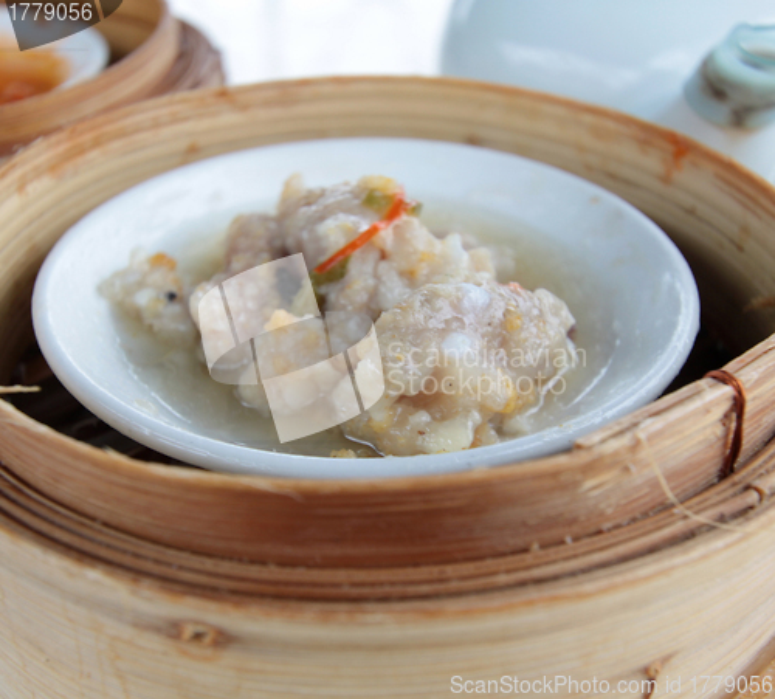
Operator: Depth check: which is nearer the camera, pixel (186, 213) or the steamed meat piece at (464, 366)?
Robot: the steamed meat piece at (464, 366)
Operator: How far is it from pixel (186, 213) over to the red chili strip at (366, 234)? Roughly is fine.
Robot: 4 cm
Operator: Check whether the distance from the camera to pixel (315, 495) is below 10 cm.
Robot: no
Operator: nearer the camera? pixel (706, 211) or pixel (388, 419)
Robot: pixel (388, 419)
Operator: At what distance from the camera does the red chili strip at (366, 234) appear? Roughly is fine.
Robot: 21 cm
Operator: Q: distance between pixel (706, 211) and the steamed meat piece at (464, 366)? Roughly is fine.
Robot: 6 cm
